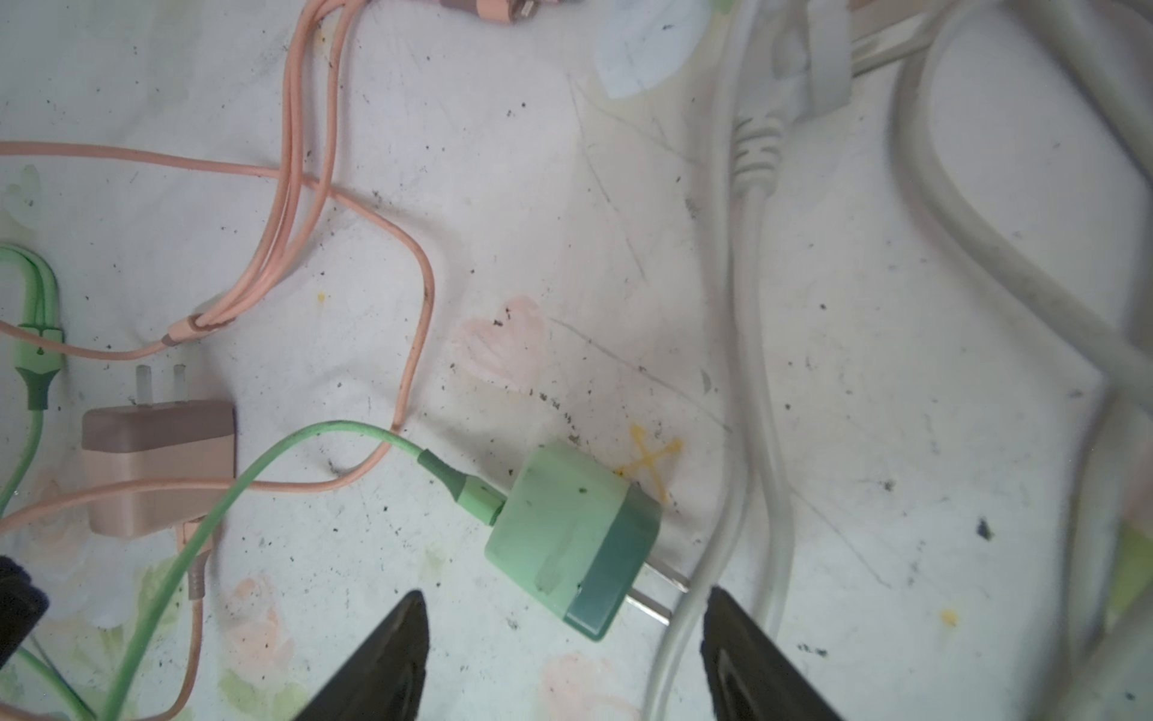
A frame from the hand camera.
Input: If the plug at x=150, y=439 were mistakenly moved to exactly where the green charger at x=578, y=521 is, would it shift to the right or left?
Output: right
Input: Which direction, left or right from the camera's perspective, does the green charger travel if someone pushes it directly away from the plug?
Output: right
